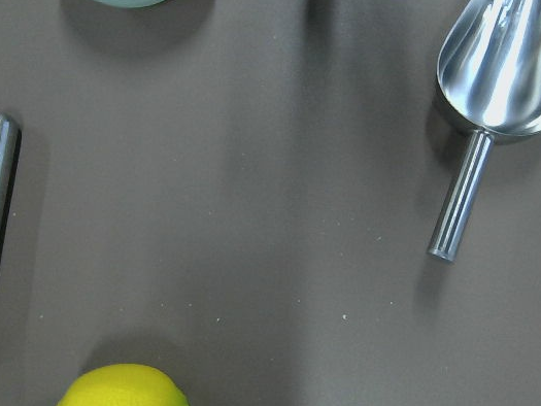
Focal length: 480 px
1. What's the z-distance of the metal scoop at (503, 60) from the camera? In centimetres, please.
roughly 34.7 centimetres
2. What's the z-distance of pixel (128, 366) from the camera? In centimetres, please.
roughly 34.7 centimetres
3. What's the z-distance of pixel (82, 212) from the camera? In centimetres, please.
roughly 39.3 centimetres
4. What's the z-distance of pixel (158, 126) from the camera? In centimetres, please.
roughly 39.4 centimetres
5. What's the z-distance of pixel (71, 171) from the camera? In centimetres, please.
roughly 39.8 centimetres
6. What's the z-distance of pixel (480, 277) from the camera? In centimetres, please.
roughly 35.4 centimetres
